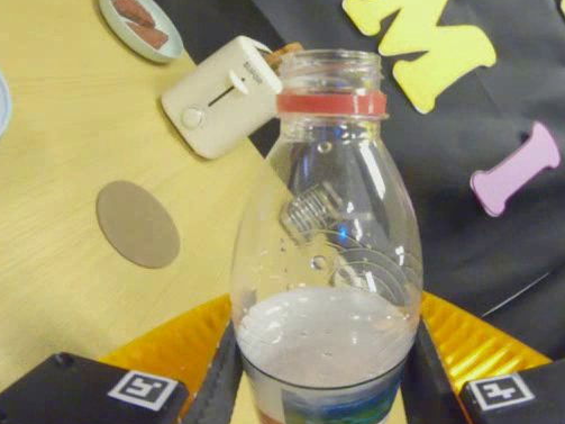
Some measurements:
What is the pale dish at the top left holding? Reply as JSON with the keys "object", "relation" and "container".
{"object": "reddish-brown pieces", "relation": "in", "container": "pale dish"}
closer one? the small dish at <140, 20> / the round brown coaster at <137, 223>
round brown coaster
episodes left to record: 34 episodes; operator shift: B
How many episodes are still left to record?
34 episodes
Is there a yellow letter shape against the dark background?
Yes, there is a yellow letter shape against the dark background.
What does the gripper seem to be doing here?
Holding a clear plastic bottle
